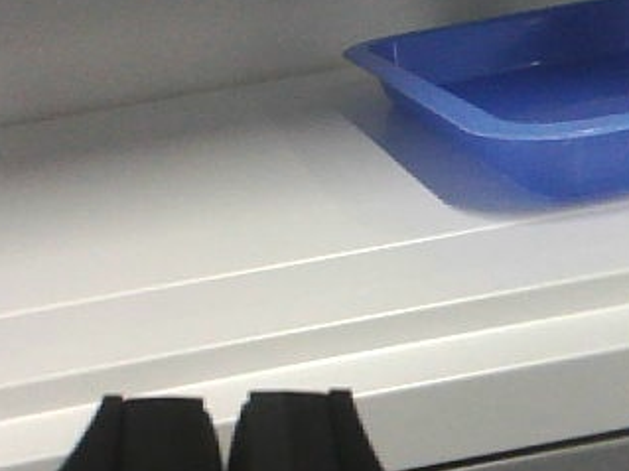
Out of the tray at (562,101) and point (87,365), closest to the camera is point (87,365).
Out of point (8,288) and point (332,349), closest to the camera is point (332,349).
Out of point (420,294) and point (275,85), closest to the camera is point (420,294).
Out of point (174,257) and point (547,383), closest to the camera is point (547,383).
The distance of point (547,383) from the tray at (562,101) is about twenty-five centimetres.
